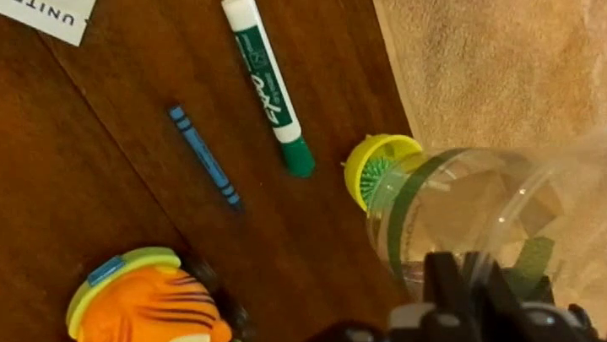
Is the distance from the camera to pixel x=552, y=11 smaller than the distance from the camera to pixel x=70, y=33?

Nope.

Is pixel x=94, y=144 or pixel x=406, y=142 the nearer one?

Of the two, pixel x=94, y=144 and pixel x=406, y=142, the one nearest the camera is pixel x=94, y=144.

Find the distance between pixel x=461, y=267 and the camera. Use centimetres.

From where the picture was taken, pixel x=461, y=267 is about 15.7 centimeters away.

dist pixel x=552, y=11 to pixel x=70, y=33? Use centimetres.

The 3D distance between pixel x=552, y=11 and pixel x=70, y=33 comes to 35.1 centimeters.

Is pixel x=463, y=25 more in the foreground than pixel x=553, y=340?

Nope.

